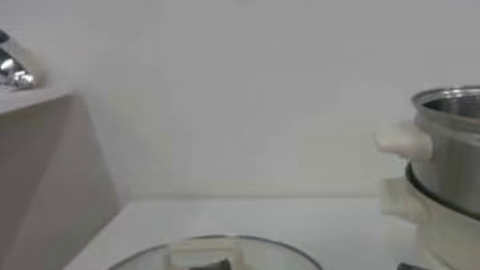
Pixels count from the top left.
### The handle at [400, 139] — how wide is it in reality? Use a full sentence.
The true width of the handle at [400, 139] is 4.6 centimeters.

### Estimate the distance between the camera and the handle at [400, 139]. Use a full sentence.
The distance between the camera and the handle at [400, 139] comes out to 36.2 centimeters.

